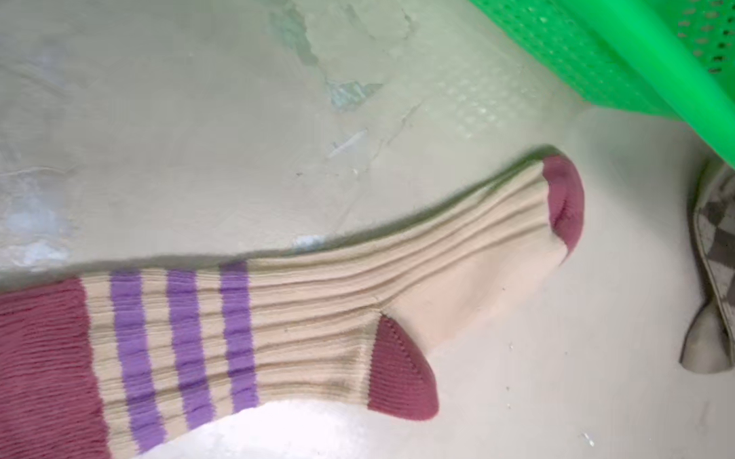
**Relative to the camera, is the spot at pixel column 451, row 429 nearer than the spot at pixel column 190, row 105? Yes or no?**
No

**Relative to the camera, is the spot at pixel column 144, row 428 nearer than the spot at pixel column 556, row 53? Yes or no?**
Yes

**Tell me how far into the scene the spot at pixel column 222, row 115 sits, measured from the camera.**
187 mm

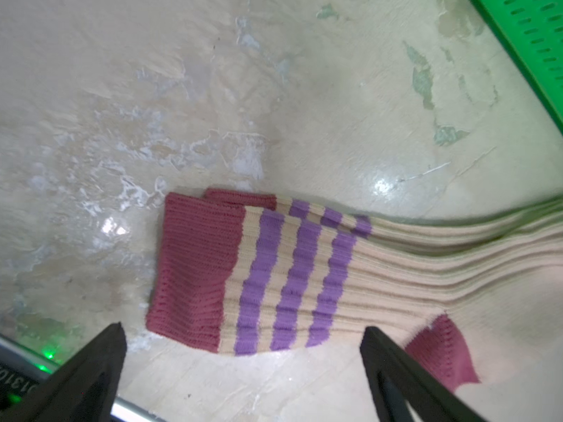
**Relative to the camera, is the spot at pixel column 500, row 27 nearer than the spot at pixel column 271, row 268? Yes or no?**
No

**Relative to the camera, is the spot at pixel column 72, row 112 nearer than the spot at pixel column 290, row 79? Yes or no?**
Yes

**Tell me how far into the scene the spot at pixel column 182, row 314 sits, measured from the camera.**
126 mm

